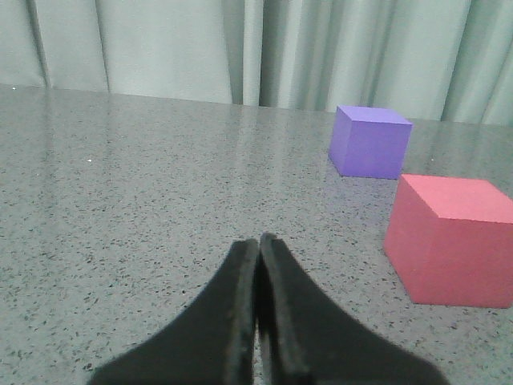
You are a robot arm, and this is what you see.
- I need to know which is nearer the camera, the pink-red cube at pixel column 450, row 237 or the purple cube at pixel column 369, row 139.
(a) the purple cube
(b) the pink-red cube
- b
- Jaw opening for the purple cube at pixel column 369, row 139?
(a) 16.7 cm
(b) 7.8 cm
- b
